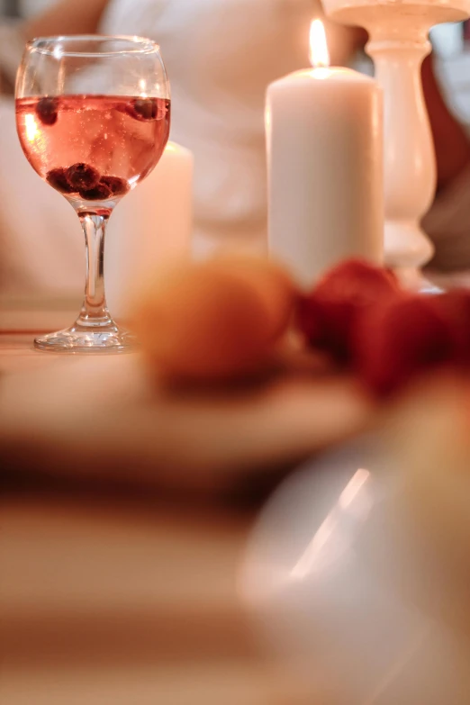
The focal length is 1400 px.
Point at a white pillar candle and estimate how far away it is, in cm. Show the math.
Pixel: (325, 166)
Opposite edges: (318, 20), (321, 272)
Size in the image = sqrt((321 - 318)**2 + (272 - 20)**2) = 252 px
Actual size ~ 15.3 cm
Depth = focal length * actual size / size in the image = 1400 * 15.3 / 252 = 85.0 cm
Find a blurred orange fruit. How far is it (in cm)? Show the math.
Pixel: (212, 317)
Opposite edges: (140, 338), (293, 292)
Size in the image = sqrt((293 - 140)**2 + (338 - 292)**2) = 160 px
Actual size ~ 6.1 cm
Depth = focal length * actual size / size in the image = 1400 * 6.1 / 160 = 53.4 cm
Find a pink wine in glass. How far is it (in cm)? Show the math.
Pixel: (94, 142)
Opposite edges: (22, 142), (166, 142)
Size in the image = 166 - 22 = 144 px
Actual size ~ 7.5 cm
Depth = focal length * actual size / size in the image = 1400 * 7.5 / 144 = 72.9 cm
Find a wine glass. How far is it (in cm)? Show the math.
Pixel: (92, 149)
Opposite edges: (89, 351), (92, 35)
Size in the image = sqrt((92 - 89)**2 + (351 - 35)**2) = 316 px
Actual size ~ 16.5 cm
Depth = focal length * actual size / size in the image = 1400 * 16.5 / 316 = 73.1 cm
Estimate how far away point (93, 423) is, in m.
0.50
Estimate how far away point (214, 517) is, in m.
0.49
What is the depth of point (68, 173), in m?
0.72
